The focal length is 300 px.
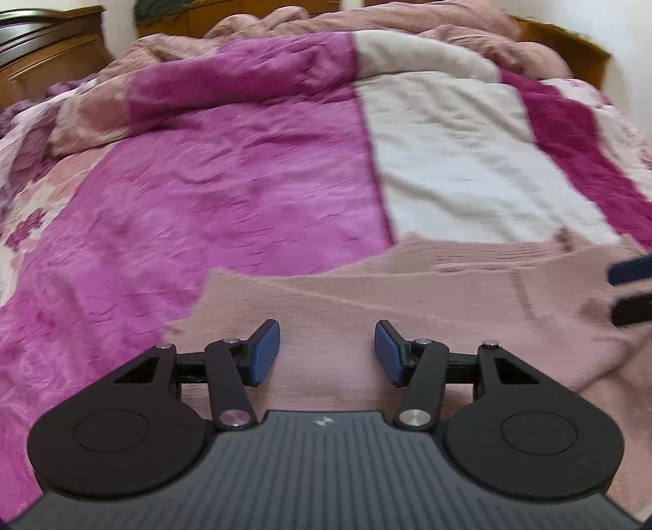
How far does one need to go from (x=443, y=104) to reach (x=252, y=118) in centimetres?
28.3

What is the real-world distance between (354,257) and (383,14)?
84.9cm

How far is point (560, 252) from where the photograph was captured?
0.21 m

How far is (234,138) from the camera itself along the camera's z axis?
0.37 m

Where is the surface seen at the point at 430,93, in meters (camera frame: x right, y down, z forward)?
(0.161, -0.250, 0.402)

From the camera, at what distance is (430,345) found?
0.10 m

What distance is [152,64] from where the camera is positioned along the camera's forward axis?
1.801 ft

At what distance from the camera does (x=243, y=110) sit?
1.336 ft

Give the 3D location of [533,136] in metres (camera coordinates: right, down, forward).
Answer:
(0.337, -0.192, 0.381)

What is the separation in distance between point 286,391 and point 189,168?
11.70 inches

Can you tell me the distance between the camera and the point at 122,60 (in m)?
0.53

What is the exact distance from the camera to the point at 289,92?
441 mm

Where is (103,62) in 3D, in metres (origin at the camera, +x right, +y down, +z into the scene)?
(-1.156, -1.005, 1.010)

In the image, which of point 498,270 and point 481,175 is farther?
point 481,175

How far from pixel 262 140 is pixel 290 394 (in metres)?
0.31

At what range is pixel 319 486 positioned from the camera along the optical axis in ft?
0.13

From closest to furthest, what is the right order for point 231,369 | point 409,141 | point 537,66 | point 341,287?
point 231,369
point 341,287
point 409,141
point 537,66

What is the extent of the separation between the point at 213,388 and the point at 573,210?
37.0 cm

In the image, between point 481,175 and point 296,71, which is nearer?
point 481,175

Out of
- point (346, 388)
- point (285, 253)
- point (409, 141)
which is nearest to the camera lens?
point (346, 388)

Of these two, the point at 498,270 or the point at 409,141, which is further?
the point at 409,141

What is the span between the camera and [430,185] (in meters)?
0.28

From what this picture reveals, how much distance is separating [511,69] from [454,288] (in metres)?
0.62
